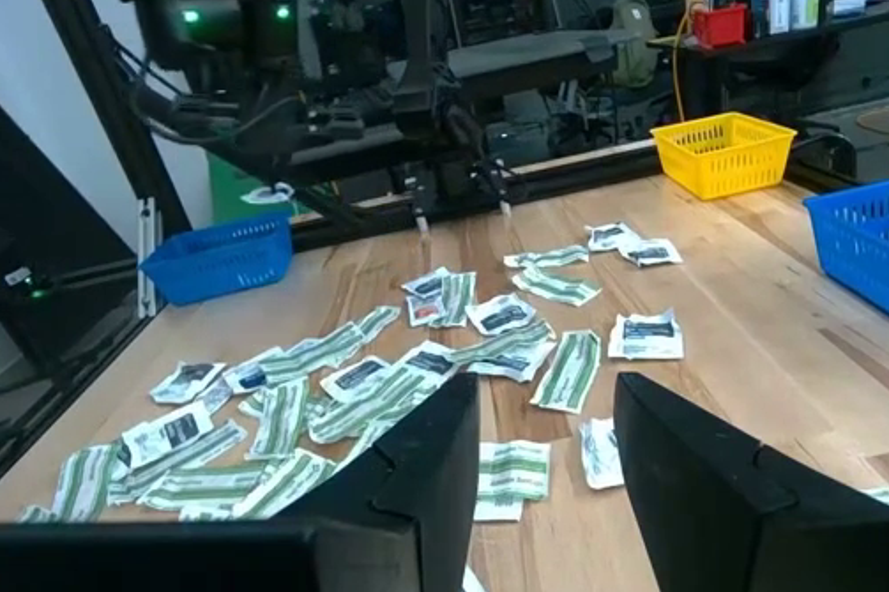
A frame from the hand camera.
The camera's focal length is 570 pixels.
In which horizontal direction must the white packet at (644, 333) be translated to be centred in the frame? Left.
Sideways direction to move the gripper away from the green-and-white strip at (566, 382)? Left.
